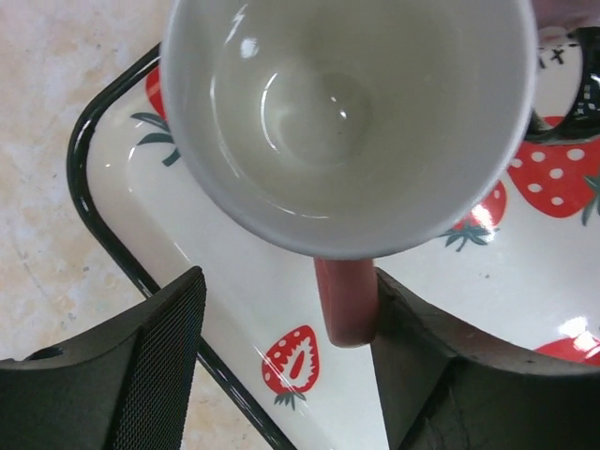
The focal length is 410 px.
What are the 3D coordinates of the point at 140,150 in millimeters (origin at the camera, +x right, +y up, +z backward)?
(-76, 35, -189)

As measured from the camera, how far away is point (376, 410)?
218mm

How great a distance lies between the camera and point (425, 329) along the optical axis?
90 millimetres

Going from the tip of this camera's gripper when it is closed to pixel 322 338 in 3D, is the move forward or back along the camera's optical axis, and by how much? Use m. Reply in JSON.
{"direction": "forward", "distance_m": 0.060}

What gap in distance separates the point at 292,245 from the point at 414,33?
2.46 inches

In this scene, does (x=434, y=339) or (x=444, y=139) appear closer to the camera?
(x=434, y=339)

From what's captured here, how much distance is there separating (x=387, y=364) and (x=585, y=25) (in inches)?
4.26

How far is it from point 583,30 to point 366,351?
16.0 cm

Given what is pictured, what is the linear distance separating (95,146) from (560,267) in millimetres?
232

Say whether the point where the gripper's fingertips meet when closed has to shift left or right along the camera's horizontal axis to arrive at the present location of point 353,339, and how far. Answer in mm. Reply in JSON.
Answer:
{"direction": "right", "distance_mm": 22}

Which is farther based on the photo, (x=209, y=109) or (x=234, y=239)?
(x=234, y=239)

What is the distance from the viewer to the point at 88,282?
20.6 centimetres

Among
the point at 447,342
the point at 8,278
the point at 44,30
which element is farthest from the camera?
the point at 8,278

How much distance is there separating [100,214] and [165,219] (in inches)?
1.15

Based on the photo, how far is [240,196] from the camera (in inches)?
3.74

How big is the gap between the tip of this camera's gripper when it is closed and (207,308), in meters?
0.073

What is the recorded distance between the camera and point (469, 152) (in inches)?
3.95

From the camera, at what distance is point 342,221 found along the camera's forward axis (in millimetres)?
106

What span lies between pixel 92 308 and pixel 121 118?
0.101 meters

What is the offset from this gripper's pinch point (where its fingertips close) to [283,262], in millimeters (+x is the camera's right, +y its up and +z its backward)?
(-2, 1, -52)

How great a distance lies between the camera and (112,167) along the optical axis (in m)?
0.187

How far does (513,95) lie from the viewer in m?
0.092

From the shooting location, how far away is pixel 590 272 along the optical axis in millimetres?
206

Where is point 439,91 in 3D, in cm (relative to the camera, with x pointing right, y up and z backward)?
(3.6, 3.5, -10.6)

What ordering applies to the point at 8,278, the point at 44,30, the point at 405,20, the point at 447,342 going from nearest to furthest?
the point at 447,342, the point at 405,20, the point at 44,30, the point at 8,278

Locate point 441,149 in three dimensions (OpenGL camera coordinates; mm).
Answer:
(36, 19, -106)
